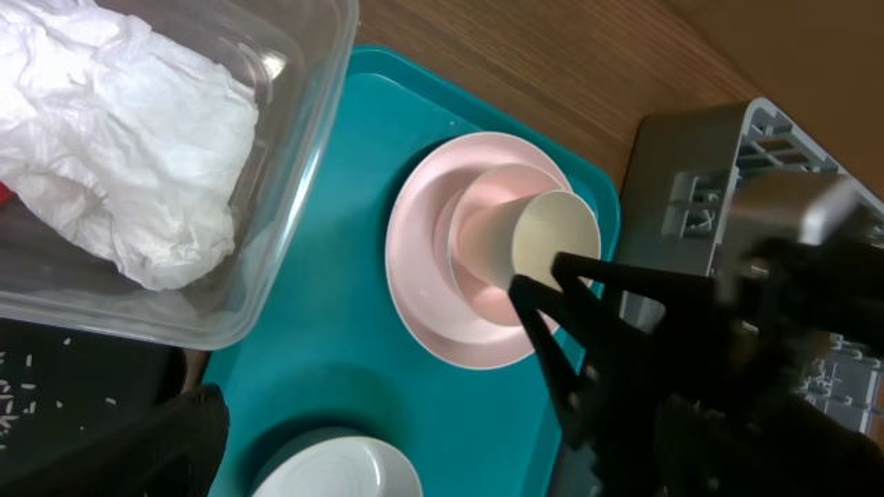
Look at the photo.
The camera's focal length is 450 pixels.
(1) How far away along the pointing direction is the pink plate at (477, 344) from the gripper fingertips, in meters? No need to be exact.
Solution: 0.22 m.
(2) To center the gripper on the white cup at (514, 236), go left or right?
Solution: Right.
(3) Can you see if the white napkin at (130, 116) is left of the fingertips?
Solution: Yes.
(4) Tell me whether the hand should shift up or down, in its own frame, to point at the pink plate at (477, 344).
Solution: Down.
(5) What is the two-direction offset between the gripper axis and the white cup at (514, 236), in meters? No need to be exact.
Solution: Right 0.04 m, down 0.04 m.
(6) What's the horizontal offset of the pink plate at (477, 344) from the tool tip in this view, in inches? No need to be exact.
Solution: Right 1 in.
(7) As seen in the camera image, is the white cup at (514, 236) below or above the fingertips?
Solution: Above.
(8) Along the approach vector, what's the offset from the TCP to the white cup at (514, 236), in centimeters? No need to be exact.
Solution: 18 cm.
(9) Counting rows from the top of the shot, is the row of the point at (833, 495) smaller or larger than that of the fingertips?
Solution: Larger.
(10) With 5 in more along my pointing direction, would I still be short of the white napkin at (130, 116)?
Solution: Yes.
